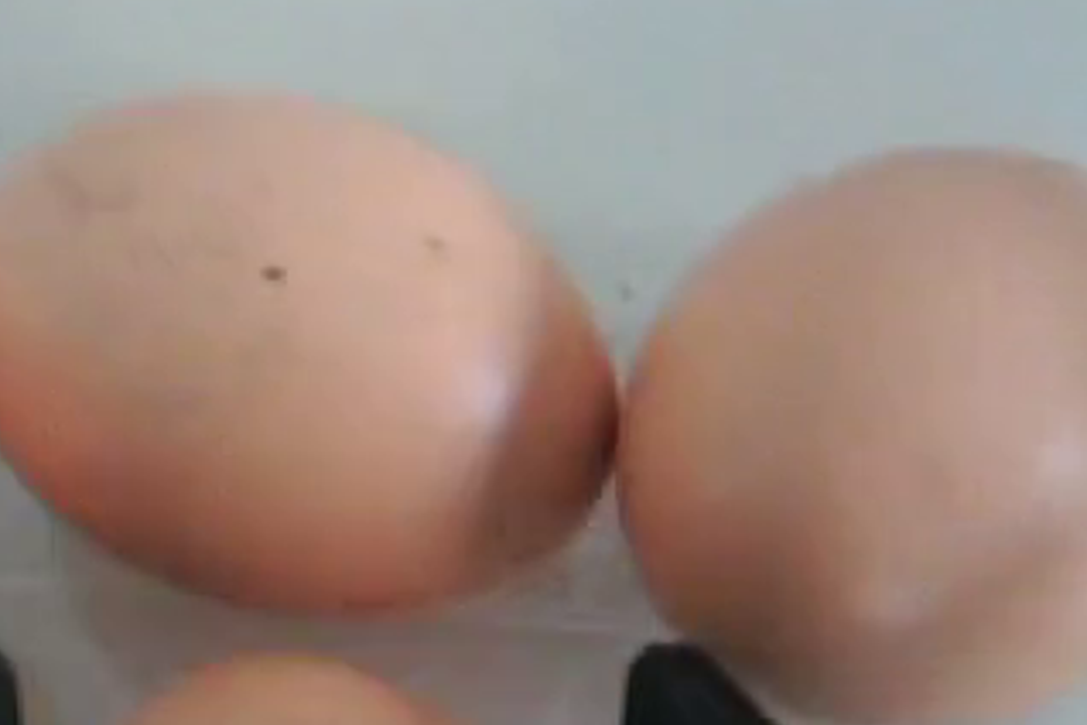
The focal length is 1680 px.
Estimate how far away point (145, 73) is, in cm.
19.1
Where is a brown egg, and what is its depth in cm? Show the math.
Pixel: (278, 353)
Endpoints: (285, 97), (285, 607)
Apparent span = 607 - 97 = 510 px
Physical span: about 4.1 cm
Distance = focal length * physical span / apparent span = 1680 * 4.1 / 510 = 13.5 cm
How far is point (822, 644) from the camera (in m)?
0.12
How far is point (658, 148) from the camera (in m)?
0.18
